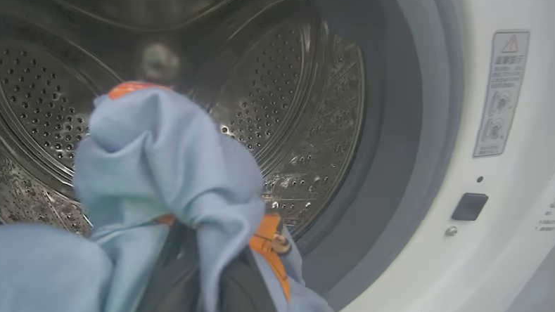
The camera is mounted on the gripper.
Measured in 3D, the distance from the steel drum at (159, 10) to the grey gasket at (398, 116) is 12.5 in.
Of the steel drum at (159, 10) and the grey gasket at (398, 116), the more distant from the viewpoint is the steel drum.
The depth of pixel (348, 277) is 10.5 in.
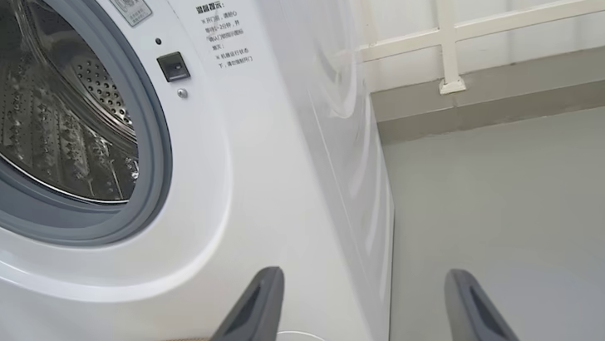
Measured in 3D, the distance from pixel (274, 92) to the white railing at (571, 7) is 39.0 in.
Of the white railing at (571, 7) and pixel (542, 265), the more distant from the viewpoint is the white railing at (571, 7).
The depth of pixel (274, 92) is 13.3 in.
